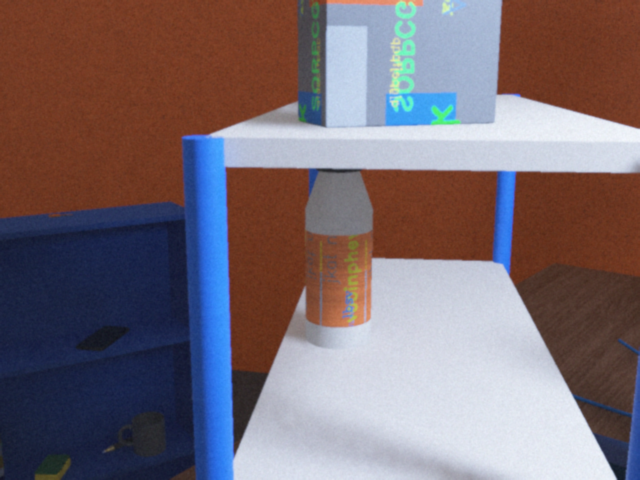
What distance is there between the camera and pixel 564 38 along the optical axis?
8.659 ft

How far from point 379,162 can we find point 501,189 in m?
0.429

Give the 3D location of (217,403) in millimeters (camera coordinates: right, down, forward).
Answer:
(-41, 65, 298)

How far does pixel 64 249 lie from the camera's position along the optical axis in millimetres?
1824

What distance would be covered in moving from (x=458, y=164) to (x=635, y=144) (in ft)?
0.204

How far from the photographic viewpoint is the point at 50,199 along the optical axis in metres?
3.253

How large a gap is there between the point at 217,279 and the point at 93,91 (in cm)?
301.3

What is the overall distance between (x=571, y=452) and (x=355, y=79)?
0.204 meters

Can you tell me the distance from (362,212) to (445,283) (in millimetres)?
188

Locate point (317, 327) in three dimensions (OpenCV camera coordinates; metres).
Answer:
(-0.002, 0.057, 0.488)

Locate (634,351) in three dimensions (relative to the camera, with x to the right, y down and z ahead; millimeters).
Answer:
(386, 137, 917)

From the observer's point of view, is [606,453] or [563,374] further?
[563,374]

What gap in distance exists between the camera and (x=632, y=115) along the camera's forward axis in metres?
2.645

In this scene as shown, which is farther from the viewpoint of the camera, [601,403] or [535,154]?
[601,403]

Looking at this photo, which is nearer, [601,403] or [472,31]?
[472,31]

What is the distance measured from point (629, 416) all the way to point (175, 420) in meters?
1.543

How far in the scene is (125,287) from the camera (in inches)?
75.83

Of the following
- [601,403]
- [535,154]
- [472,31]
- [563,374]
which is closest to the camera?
[535,154]

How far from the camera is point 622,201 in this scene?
2717 mm

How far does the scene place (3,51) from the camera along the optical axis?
314.5 centimetres

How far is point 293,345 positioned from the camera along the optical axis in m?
0.493

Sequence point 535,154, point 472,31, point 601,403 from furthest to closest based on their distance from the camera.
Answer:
point 601,403
point 472,31
point 535,154

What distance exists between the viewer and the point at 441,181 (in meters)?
2.850
